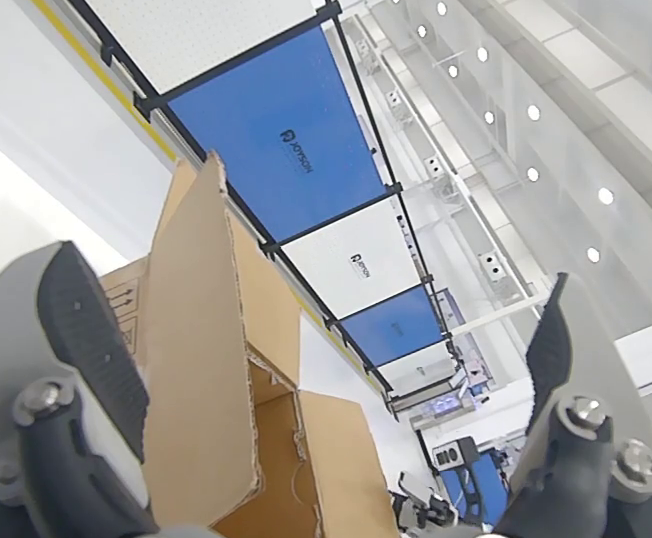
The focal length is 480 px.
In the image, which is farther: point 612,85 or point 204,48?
point 612,85

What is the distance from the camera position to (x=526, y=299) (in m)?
9.43

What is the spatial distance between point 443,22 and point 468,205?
443.4 cm

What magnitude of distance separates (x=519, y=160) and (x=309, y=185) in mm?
8468

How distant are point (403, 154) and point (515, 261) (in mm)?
3234

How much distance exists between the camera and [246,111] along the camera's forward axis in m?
2.65

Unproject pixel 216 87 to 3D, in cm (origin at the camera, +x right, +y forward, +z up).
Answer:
(-58.1, 249.7, 96.8)

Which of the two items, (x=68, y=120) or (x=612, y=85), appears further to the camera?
(x=612, y=85)

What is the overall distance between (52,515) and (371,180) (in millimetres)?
3320

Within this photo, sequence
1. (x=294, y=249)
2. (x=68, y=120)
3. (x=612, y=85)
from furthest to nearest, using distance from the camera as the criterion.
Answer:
1. (x=612, y=85)
2. (x=294, y=249)
3. (x=68, y=120)

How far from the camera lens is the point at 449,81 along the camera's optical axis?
36.235ft

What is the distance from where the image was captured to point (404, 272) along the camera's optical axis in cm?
427.0

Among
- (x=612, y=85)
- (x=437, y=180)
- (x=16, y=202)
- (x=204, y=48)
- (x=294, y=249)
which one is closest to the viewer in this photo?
(x=16, y=202)

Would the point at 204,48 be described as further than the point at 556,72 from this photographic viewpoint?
No

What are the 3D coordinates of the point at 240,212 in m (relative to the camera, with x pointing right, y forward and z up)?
(-0.578, 3.248, 0.387)

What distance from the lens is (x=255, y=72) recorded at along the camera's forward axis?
8.171 ft

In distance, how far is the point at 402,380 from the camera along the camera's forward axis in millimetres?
6294

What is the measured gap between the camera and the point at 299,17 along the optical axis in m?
2.32

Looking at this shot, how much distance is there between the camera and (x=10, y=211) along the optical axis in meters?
0.48

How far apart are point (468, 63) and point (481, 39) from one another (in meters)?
0.55

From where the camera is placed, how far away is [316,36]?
2421 millimetres

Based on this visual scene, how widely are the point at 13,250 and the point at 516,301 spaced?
9.96m

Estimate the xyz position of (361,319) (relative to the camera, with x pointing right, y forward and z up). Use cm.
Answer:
(35.5, 471.4, -49.3)
